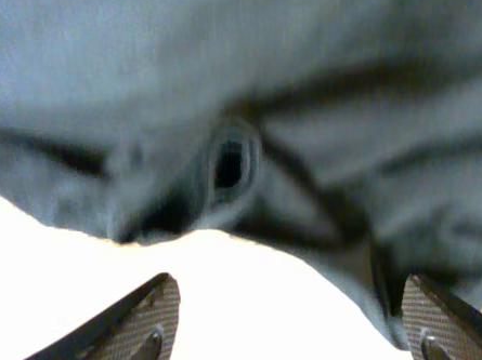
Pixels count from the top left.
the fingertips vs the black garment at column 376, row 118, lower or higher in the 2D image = lower
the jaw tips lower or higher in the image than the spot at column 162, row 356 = higher
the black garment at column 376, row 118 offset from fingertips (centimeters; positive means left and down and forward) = [-3.7, -2.6, 7.6]
